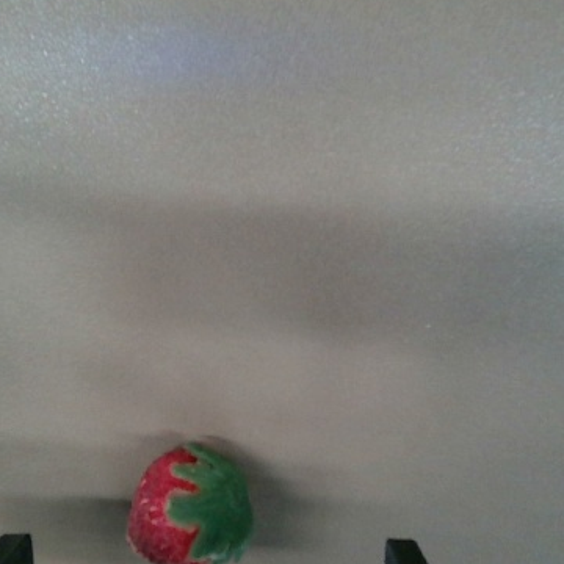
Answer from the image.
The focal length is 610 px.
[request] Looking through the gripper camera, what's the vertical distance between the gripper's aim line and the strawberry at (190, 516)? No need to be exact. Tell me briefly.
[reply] Nudge it 2 centimeters up.
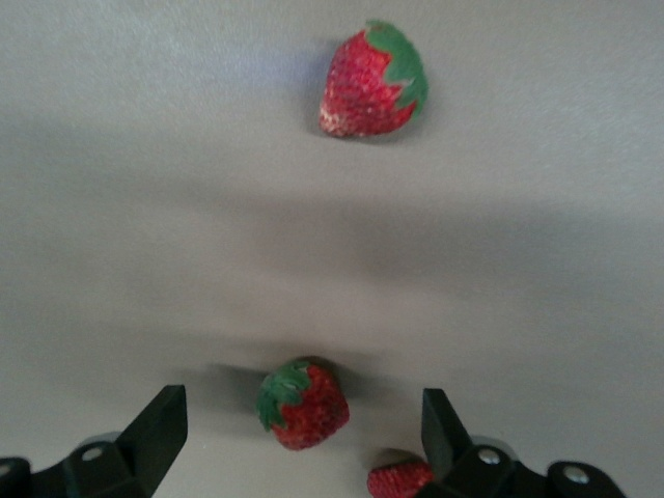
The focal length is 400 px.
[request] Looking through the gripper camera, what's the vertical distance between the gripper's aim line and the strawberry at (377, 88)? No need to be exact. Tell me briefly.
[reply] Nudge it 11 centimeters up.
